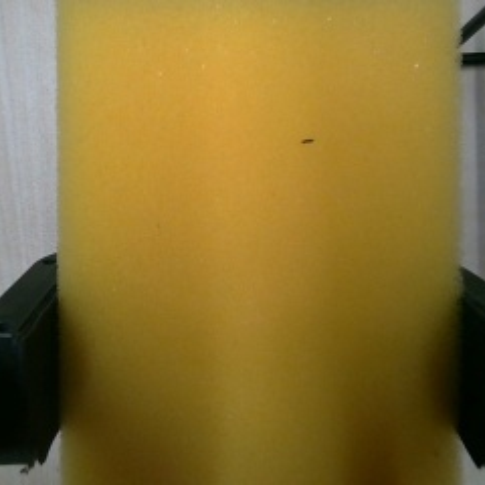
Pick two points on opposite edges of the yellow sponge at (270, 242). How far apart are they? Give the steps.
Actual span ≈ 6.2 cm
Endpoints: (59, 242), (457, 242)
Span in pixels = 457 - 59 = 398 px
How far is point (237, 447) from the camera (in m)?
0.062
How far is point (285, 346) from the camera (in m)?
0.061
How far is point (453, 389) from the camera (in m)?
0.071
